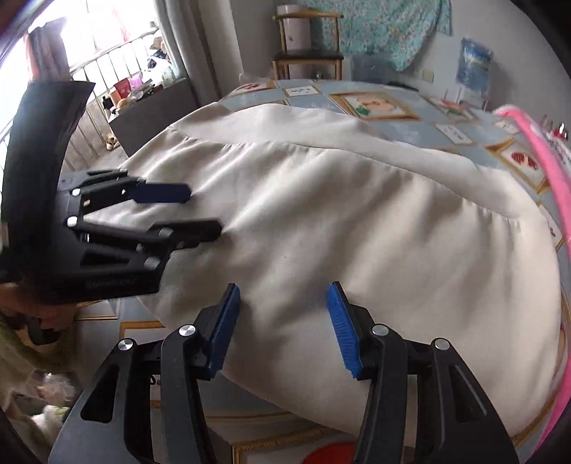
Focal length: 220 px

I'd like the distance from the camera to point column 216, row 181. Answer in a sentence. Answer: Relative to the camera, point column 216, row 181 sits at a depth of 18.1 centimeters.
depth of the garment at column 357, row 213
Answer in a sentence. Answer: The z-distance from the camera to the garment at column 357, row 213 is 13.6 centimeters.
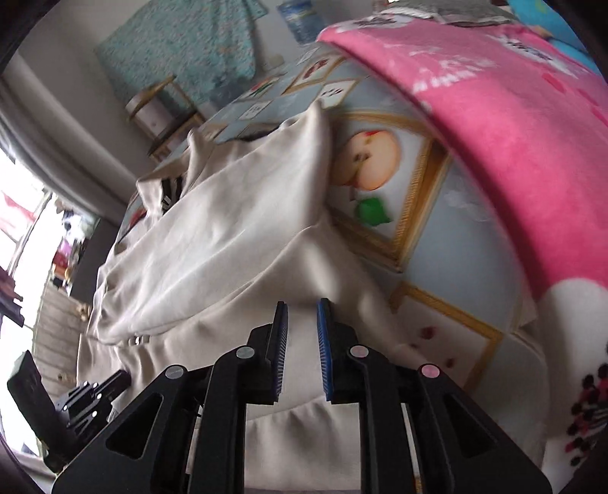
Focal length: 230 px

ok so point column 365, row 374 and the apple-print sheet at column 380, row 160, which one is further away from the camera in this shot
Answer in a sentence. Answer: Of the pair point column 365, row 374 and the apple-print sheet at column 380, row 160, the one farther out is the apple-print sheet at column 380, row 160.
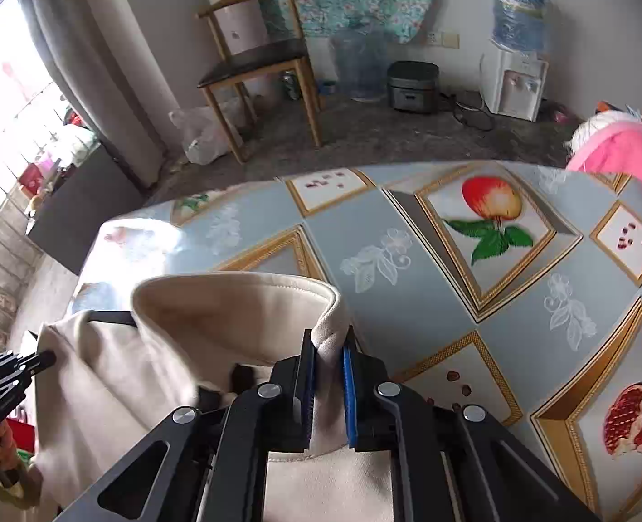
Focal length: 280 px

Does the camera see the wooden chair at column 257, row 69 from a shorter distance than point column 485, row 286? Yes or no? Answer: no
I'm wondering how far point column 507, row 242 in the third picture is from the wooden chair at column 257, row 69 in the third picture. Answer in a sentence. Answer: Taking depth into account, the wooden chair at column 257, row 69 in the third picture and point column 507, row 242 in the third picture are 97.7 centimeters apart.
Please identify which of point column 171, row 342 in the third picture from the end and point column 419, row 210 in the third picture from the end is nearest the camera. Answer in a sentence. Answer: Measured from the camera, the closer of point column 171, row 342 in the third picture from the end and point column 419, row 210 in the third picture from the end is point column 171, row 342 in the third picture from the end.
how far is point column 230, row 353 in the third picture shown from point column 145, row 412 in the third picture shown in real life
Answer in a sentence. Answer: As the crow flies, point column 145, row 412 in the third picture shown to point column 230, row 353 in the third picture shown is 10.0 centimeters.
